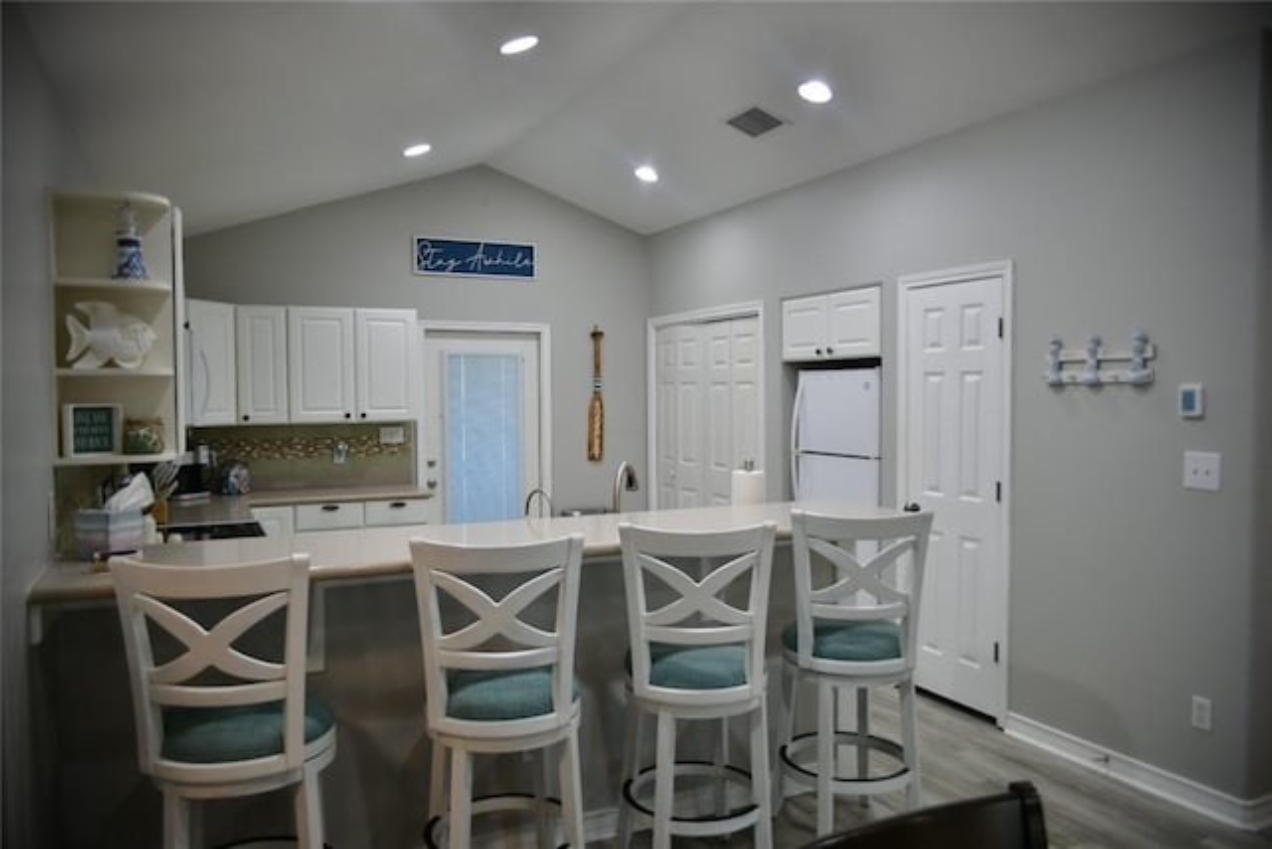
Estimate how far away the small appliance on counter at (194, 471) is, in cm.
530.9
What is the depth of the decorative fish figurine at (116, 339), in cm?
257.0
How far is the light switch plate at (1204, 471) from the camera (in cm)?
300.2
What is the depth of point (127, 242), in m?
2.56
